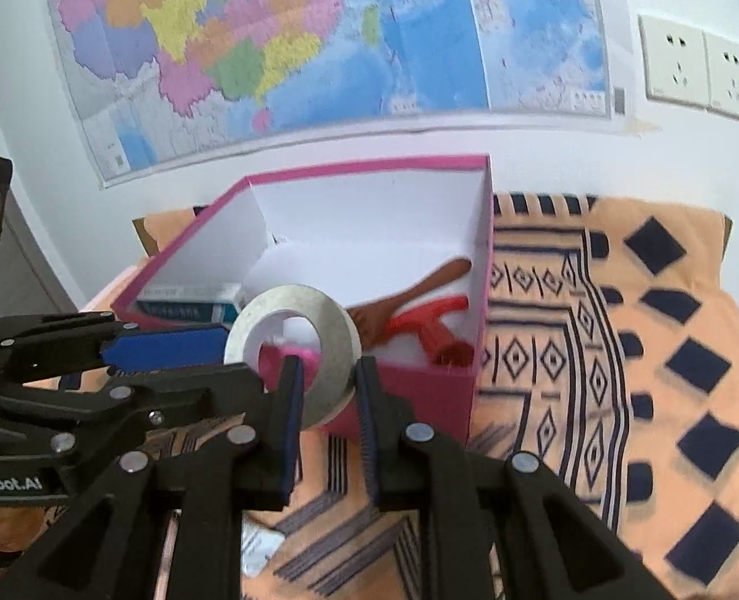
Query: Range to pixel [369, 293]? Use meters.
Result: about 0.351 m
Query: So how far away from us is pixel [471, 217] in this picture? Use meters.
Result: about 0.349 m
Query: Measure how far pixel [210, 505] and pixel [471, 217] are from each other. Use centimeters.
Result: about 34.8 cm
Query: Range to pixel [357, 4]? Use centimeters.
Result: about 26.3 cm
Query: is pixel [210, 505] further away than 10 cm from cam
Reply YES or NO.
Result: NO
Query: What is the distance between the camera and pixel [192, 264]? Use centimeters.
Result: about 33.7 cm
